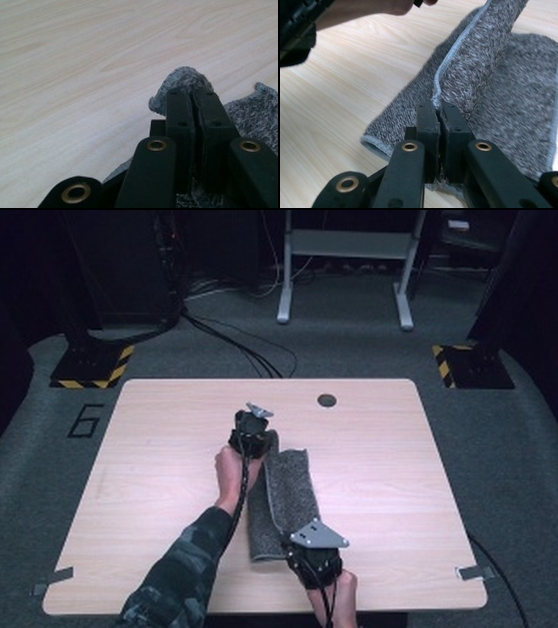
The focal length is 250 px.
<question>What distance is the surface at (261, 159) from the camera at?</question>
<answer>2.5 inches</answer>
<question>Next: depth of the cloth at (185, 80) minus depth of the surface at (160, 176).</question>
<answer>1.9 inches</answer>
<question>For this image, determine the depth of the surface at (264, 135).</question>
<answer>6.3 inches</answer>
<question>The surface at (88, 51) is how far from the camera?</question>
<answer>8.7 inches</answer>
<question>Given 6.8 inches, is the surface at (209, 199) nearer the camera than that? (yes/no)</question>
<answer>yes</answer>
